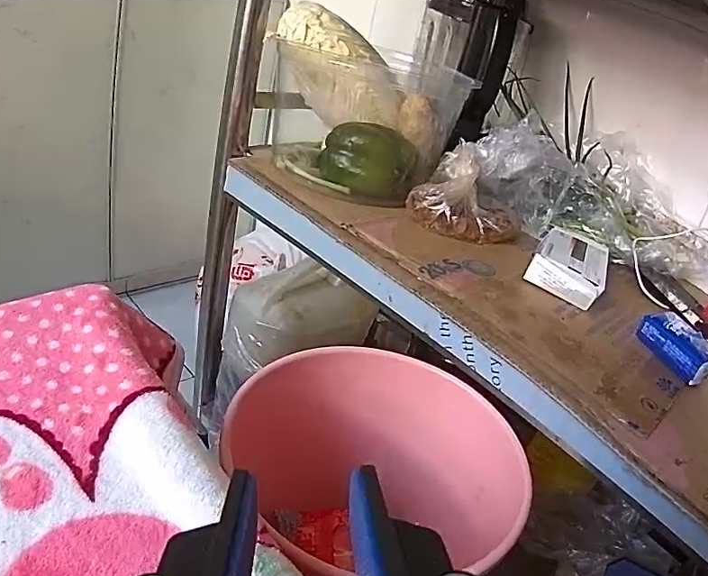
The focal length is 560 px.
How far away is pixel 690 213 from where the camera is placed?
0.64m

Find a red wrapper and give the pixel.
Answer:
(315, 531)

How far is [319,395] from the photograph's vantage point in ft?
1.51

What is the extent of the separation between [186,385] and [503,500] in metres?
0.77

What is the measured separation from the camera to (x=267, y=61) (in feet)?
2.07

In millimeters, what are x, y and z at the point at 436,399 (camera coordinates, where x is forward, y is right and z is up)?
(465, 71, -94)

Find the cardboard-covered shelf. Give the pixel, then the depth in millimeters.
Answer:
(564, 339), 425 millimeters

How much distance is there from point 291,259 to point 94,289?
69.1 cm

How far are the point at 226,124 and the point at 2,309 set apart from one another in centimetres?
38.2

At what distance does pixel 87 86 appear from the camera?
0.90m

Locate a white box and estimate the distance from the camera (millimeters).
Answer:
[567, 267], 476 millimeters

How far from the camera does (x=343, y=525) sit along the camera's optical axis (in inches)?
17.62

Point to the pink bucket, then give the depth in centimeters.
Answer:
(429,420), 47.3 centimeters

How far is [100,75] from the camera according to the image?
0.91 m

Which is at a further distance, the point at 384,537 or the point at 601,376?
the point at 601,376

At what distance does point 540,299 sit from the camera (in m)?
0.47

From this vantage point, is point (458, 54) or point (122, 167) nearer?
point (458, 54)

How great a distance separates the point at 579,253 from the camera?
518 millimetres

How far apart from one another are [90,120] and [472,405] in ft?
2.88

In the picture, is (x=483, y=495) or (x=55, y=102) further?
(x=55, y=102)

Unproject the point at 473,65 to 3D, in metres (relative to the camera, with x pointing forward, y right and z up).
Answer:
(0.630, 0.147, 0.271)

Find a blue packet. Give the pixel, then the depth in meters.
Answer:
[676, 348], 0.421 meters
